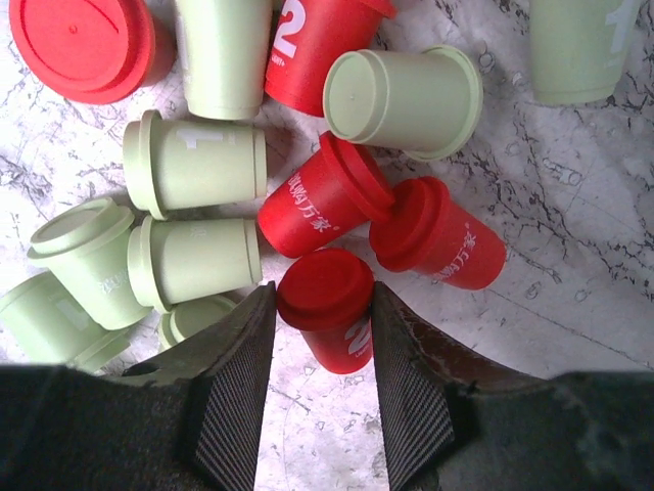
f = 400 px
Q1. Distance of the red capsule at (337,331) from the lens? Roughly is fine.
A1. 5 inches.

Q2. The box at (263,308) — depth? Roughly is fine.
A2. No box visible.

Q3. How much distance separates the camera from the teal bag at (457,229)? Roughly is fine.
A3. Can't see any teal bag.

